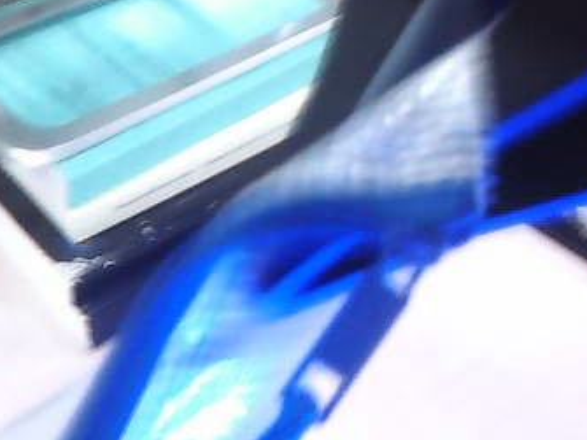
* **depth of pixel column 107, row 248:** 17.8 inches
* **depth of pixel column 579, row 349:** 19.5 inches
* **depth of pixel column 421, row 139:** 4.5 inches
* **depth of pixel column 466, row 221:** 4.7 inches
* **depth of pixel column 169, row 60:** 19.9 inches
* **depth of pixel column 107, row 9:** 21.4 inches
